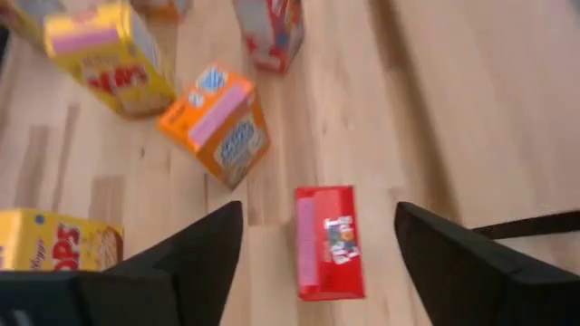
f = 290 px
**Question:** Depth reading at pixel (43, 236)? Answer in a sentence.
**Answer:** Its depth is about 8.4 inches.

**Question:** Depth reading at pixel (163, 58)? Answer in a sentence.
**Answer:** Its depth is about 12.1 inches.

**Question:** Depth reading at pixel (82, 14)? Answer in a sentence.
**Answer:** Its depth is about 9.5 inches.

**Question:** Depth reading at pixel (548, 98)? Answer in a sentence.
**Answer:** Its depth is about 12.0 inches.

**Question:** Depth reading at pixel (122, 28)? Answer in a sentence.
**Answer:** Its depth is about 9.5 inches.

**Question:** Depth reading at pixel (258, 305)? Answer in a sentence.
**Answer:** Its depth is about 11.1 inches.

